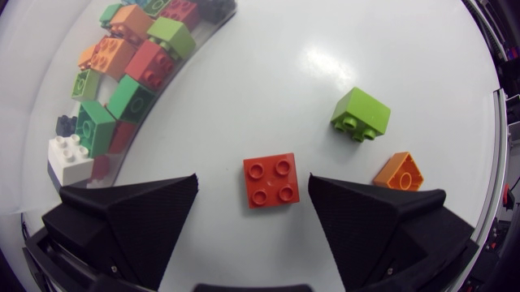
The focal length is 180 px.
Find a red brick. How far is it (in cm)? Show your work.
Pixel: (272, 180)
Edges: (245, 184), (296, 177)
Span in pixels = sqrt((296 - 245)**2 + (184 - 177)**2) = 51 px
Actual span ~ 3.1 cm
Distance from the camera = focal length * actual span / span in pixels = 180 * 3.1 / 51 = 10.9 cm
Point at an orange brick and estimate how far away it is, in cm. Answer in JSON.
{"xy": [398, 172], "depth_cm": 10.4}
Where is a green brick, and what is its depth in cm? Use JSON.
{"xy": [361, 114], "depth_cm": 9.8}
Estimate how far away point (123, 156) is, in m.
0.135
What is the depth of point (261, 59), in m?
0.142
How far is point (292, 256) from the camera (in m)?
0.116
